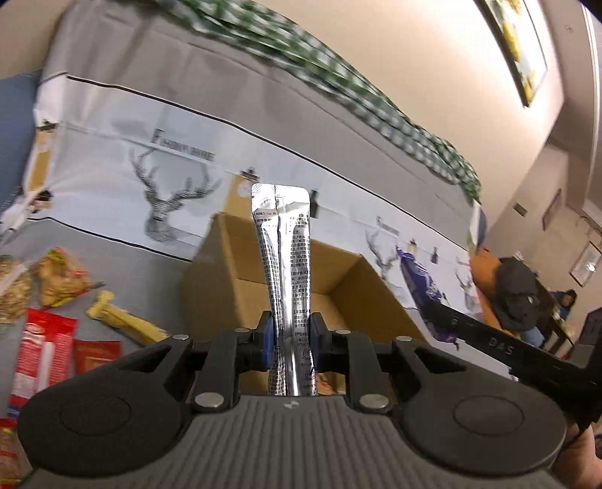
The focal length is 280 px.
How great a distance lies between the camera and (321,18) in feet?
1.887

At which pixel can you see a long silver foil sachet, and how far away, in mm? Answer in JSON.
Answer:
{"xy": [282, 248], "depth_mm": 156}

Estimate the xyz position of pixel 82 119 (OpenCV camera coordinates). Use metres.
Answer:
(-0.376, -0.236, 0.351)

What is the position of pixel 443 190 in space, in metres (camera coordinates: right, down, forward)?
(0.579, -0.237, 0.952)

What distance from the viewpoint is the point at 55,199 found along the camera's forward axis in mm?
339

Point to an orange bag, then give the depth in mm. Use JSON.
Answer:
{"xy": [60, 278], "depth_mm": 222}

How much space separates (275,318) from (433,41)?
3.650ft

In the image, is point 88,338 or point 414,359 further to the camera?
point 88,338

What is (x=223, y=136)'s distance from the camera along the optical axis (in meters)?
0.503

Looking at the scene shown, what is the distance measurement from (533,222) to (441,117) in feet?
9.020

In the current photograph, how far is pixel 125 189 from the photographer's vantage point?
1.419 feet

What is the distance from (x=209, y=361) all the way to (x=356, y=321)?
0.423 meters

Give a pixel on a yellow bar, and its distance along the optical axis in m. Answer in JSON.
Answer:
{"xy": [120, 320], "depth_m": 0.256}

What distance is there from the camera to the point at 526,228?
2457 mm

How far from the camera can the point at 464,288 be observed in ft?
3.560

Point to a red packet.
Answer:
(41, 350)

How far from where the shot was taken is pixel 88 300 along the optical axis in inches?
10.36

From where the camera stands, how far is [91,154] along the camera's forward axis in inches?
15.17

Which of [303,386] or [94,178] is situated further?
[94,178]

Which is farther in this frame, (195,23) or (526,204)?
(526,204)

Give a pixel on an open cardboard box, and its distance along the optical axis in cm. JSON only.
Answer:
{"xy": [225, 271], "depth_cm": 26.4}

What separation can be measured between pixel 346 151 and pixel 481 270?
1.024 m
